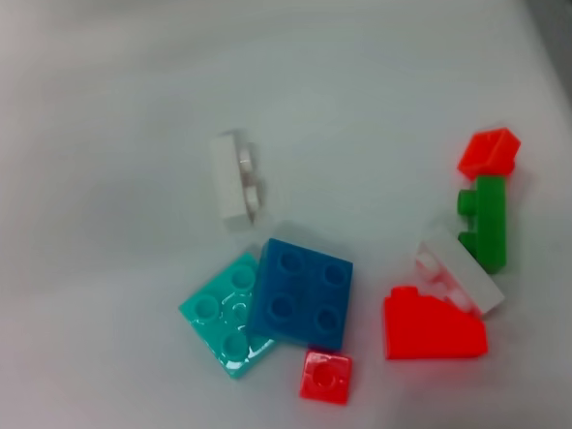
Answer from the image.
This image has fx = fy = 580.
Please identify which of the spot at x=490, y=235 and the spot at x=80, y=12 is nearest the camera. Answer: The spot at x=490, y=235
Okay, how far behind the spot at x=355, y=411 does the spot at x=430, y=88 sit in centimetres? Answer: 3.4 cm
depth of the spot at x=255, y=281
(Unit: centimetres) Answer: 20.3 cm
So how far away from us is the spot at x=481, y=159 in this picture in centimetres? Answer: 20.8 cm
Give me the range from the camera to the spot at x=393, y=72. (Unit: centimetres) Answer: 23.4 cm
